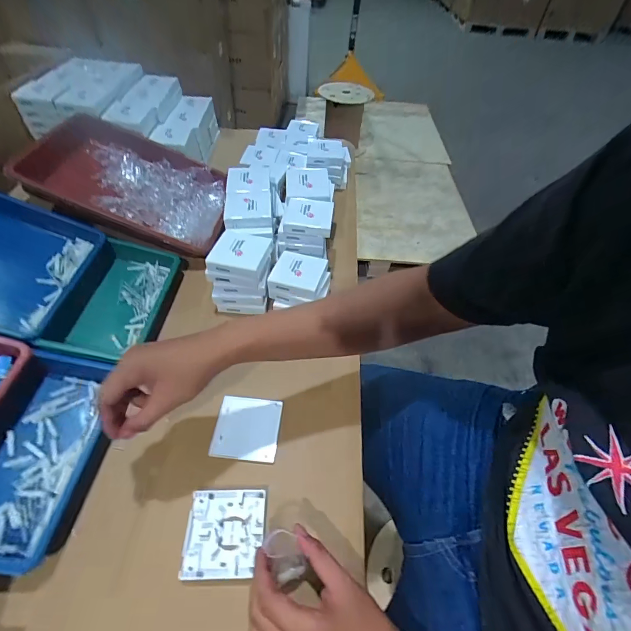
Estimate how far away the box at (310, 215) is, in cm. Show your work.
Endpoints: (283, 214), (332, 220)
Physical size ≈ 9.3 cm
Size in pixels = √((332 − 283)² + (220 − 214)²) = 49 px
Focal length ≈ 350 px
Depth = focal length × physical size ÷ size in pixels = 350 × 9.3 ÷ 49 = 66.4 cm
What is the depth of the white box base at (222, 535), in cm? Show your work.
Endpoints: (222, 489), (222, 581)
Physical size ≈ 10.7 cm
Size in pixels = 581 − 489 = 92 px
Depth = focal length × physical size ÷ size in pixels = 350 × 10.7 ÷ 92 = 40.7 cm
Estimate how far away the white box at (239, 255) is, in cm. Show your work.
Endpoints: (205, 259), (272, 259)
Physical size ≈ 11.2 cm
Size in pixels = 272 − 205 = 67 px
Depth = focal length × physical size ÷ size in pixels = 350 × 11.2 ÷ 67 = 58.5 cm
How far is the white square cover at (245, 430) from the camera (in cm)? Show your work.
Endpoints: (215, 426), (278, 435)
Physical size ≈ 8.9 cm
Size in pixels = √((278 − 215)² + (435 − 426)²) = 64 px
Depth = focal length × physical size ÷ size in pixels = 350 × 8.9 ÷ 64 = 48.7 cm
